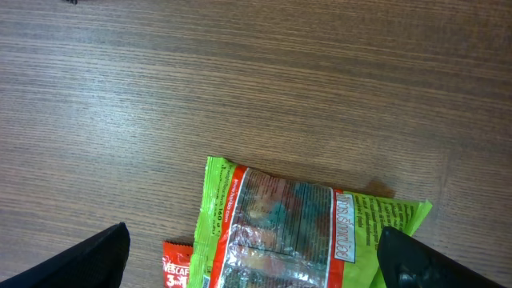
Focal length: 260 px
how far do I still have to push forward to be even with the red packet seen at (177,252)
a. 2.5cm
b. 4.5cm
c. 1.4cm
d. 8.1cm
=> d
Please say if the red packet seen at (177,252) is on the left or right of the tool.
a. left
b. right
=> a
